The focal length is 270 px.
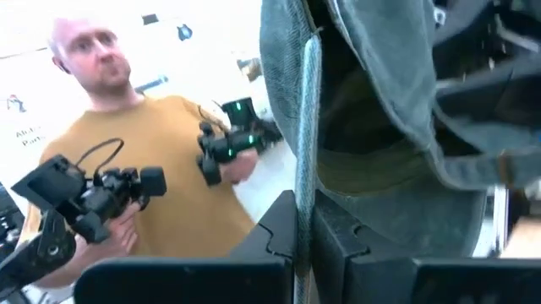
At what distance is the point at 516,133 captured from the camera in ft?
0.51

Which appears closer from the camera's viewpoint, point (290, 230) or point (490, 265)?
point (490, 265)

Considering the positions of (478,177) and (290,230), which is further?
(478,177)

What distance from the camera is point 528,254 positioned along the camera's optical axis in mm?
534

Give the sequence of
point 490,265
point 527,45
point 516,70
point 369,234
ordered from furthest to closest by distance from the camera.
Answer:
point 527,45 → point 516,70 → point 369,234 → point 490,265

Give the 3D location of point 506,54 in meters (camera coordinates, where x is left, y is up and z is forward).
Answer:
(-0.161, 0.068, 0.184)

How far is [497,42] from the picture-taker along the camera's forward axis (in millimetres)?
188

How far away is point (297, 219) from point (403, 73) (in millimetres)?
82

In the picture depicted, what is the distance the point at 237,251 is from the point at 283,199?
35 millimetres

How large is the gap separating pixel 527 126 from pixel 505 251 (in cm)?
56.9

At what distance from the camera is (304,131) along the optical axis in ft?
0.29

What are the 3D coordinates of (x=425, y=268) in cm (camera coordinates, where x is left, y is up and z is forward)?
(-2.0, -1.5, 3.4)

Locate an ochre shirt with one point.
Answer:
(144, 160)

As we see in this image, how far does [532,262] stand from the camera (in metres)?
0.03

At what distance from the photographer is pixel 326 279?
73 mm

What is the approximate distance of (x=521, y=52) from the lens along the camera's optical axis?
0.576 feet

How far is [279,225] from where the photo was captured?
72mm
